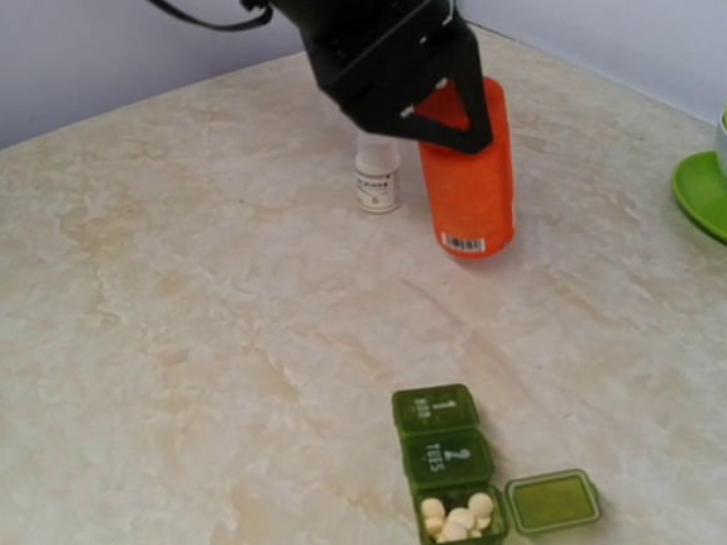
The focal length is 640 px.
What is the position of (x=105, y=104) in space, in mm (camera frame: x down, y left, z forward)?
(-195, 297, 700)

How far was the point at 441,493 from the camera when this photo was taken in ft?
0.933

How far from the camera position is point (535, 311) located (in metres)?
0.403

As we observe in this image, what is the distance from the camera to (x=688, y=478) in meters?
0.304

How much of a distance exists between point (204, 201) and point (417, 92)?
0.276 metres

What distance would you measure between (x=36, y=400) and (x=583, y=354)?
328 millimetres

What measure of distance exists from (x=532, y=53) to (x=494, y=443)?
569 millimetres

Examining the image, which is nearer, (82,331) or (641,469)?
(641,469)

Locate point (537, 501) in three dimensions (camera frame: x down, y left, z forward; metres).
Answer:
(0.104, -0.080, 0.279)

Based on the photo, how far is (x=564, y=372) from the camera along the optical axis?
1.192 ft

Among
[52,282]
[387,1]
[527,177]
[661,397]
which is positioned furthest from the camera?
[527,177]

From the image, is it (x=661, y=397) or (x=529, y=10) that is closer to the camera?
(x=661, y=397)

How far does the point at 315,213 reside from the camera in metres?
0.494

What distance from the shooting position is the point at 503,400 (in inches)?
13.78

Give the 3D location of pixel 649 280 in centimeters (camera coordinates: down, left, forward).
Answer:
(0.5, -19.7, 42.4)

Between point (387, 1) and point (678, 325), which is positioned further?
point (678, 325)

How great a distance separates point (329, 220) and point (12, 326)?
241mm

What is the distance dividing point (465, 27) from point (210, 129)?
0.392 m

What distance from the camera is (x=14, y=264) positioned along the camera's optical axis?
0.456 meters

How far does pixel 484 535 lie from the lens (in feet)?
0.875

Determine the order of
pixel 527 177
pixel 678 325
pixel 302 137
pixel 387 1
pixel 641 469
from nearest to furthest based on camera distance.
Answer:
pixel 387 1 → pixel 641 469 → pixel 678 325 → pixel 527 177 → pixel 302 137

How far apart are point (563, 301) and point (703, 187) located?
0.199 meters

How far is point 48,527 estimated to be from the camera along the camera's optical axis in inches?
11.37
